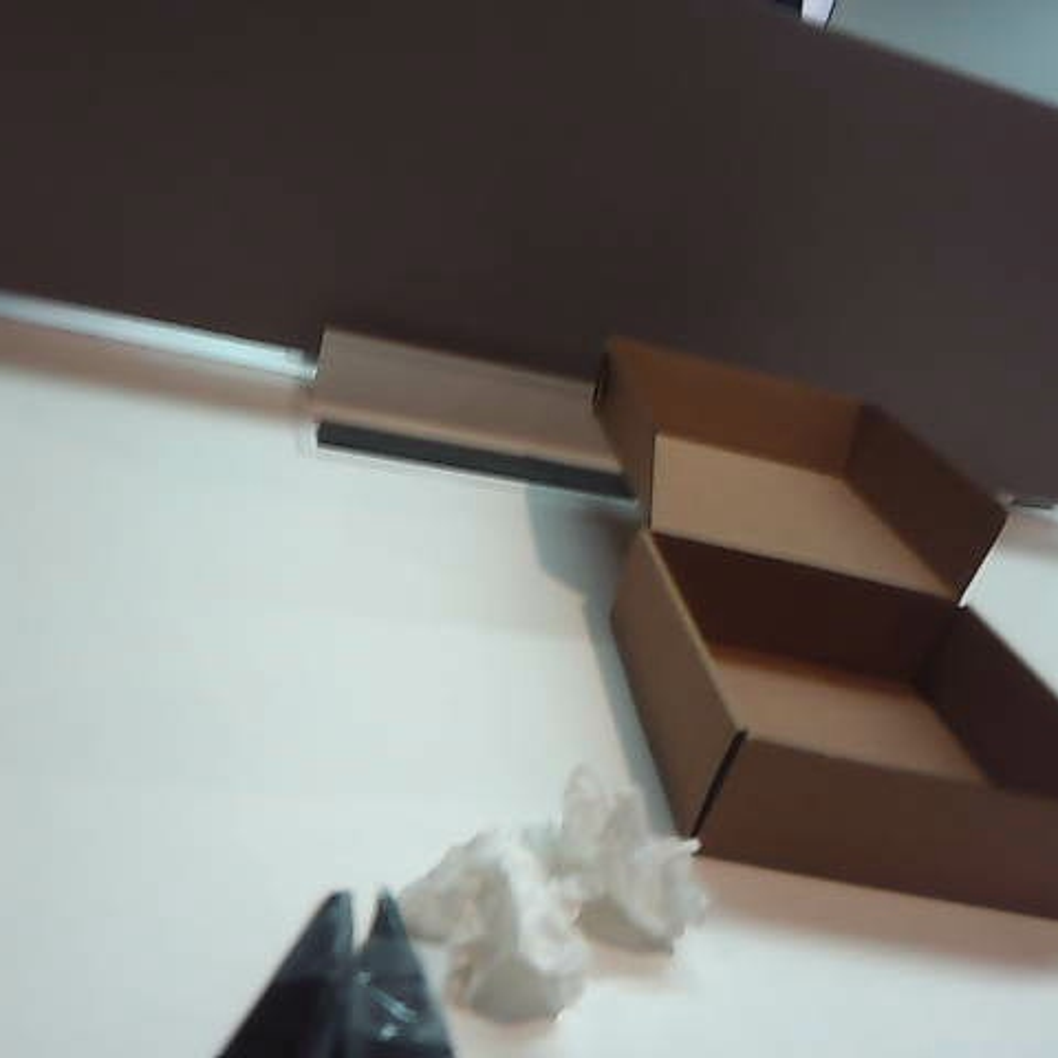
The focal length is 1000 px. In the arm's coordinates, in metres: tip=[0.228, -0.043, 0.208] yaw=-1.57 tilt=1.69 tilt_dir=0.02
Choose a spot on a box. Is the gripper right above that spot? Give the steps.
Box: pixel (882, 849)
Where the gripper would land: below the picture
Error right in the picture ≈ 0.231 m
Error up in the picture ≈ 0.269 m
Picture right, in the arm's axes = (cos(yaw), sin(yaw)) = (cos(-1.57), sin(-1.57)) = (0.001, -1.000)
Picture up, in the arm's axes = (-sin(yaw), cos(yaw)) = (1.000, 0.001)
Move = error right * picture right + error up * picture up = 0.231 * (0.001, -1.000) + 0.269 * (1.000, 0.001) = (0.269, -0.231) m
Target = tip + move = (0.228, -0.043) + (0.269, -0.231) = (0.497, -0.274) m
Length of the move = sqrt(0.269^2 + (-0.231)^2) = 0.355 m
Lined up (within 0.02 m)? 0.355 >= 0.02, so no
